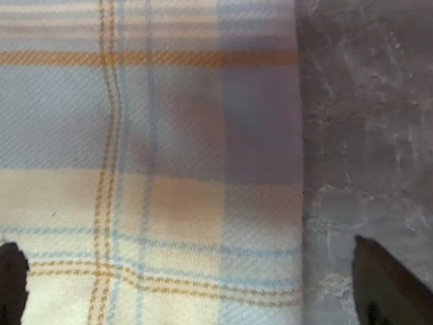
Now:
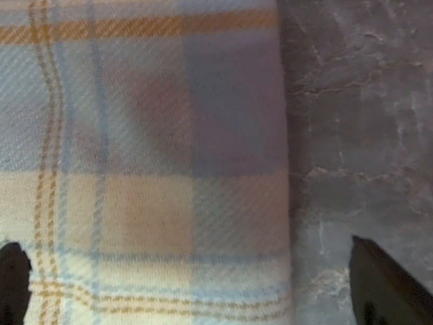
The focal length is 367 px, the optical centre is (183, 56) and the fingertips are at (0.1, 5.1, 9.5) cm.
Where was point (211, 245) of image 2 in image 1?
[237, 240]
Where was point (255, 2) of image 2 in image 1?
[281, 44]
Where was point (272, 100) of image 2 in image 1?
[291, 124]
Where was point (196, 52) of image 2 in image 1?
[232, 81]
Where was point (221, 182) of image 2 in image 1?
[248, 188]
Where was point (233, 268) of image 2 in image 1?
[255, 260]
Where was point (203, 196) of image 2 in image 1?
[233, 198]
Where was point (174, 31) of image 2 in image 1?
[215, 63]
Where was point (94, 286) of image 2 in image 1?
[140, 267]
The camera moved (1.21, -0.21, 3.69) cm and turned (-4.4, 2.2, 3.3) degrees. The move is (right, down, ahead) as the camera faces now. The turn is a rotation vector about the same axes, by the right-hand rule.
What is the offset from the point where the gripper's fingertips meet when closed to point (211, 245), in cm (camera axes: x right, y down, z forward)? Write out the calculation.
Same point in image 1: (237, 240)
Lens distortion: small
Corrected for the turn = (237, 240) rotated by (4.4, -2.2, -3.3) degrees = (230, 202)
Disparity in y = 202 - 245 = -43 px
Pixels from centre = 202 - 56 = 146 px
Depth = (focal length * move down - pixels from centre * move ahead) / disparity = (367 * (-0.21) - 146 * 3.69) / (-43) = (-77.07 - 538.74) / (-43) = -615.81 / (-43) = 14.3 cm
Right of the camera: about 1.1 cm
Down from the camera: about 6.9 cm
From the fingertips = (right, down, depth) - fingertips = (1.1, 6.9, 14.3) - (0.1, 5.1, 9.5) = (1.0, 1.8, 4.8) cm
Between the fingers? no
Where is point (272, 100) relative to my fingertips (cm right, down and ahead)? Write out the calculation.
Same point in image 1: (291, 124)
Lens distortion: small, but non-square pixels can throw off triangulation
Depth: about 15.3 cm
Right of the camera = (x - centre x) * depth / focal length = (272 - 183) * 15.3 / 367 = 3.7 cm
Down from the camera = (y - centre y) * depth / focal length = (100 - 56) * 15.3 / 367 = 1.8 cm
From the fingertips = (right, down, depth) - fingertips = (3.7, 1.8, 15.3) - (0.1, 5.1, 9.5) = (3.6, -3.3, 5.8) cm
Between the fingers? no
